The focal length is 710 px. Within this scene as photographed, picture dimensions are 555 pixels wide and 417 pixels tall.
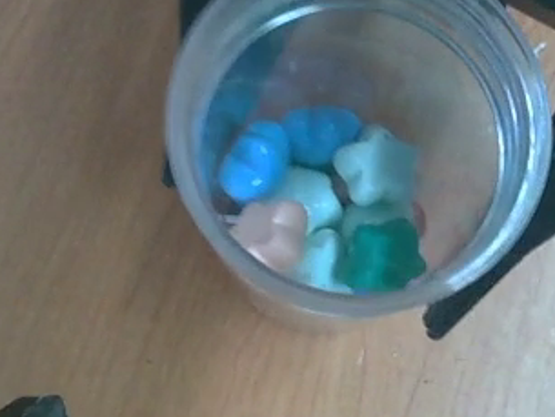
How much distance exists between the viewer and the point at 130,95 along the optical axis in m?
0.25

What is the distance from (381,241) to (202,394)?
8.7cm

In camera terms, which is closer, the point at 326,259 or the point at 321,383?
the point at 326,259

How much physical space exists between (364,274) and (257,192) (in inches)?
1.35

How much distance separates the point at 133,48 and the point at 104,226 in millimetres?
63

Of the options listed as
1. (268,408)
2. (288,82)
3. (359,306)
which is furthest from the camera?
(268,408)

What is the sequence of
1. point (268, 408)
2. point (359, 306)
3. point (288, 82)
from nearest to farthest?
point (359, 306) → point (288, 82) → point (268, 408)

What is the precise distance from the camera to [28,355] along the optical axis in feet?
0.76

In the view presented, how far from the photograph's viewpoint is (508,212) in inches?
4.97

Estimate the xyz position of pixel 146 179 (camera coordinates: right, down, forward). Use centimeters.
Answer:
(-4.3, -1.0, 24.3)

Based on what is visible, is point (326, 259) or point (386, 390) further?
point (386, 390)

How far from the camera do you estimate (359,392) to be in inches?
9.03

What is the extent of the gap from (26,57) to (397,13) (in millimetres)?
160

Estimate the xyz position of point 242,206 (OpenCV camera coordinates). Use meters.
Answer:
(-0.008, -0.001, 0.183)

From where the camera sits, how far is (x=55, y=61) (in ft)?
0.82

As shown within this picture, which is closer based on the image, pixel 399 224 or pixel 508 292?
pixel 399 224

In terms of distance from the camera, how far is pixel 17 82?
0.25m

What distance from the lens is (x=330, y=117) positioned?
0.18 metres

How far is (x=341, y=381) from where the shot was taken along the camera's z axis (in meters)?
0.23

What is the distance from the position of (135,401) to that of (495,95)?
15.3 cm

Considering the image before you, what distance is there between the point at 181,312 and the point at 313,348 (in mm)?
44

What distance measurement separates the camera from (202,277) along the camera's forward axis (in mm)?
237

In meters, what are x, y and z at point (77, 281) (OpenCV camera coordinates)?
(-0.064, 0.023, 0.236)
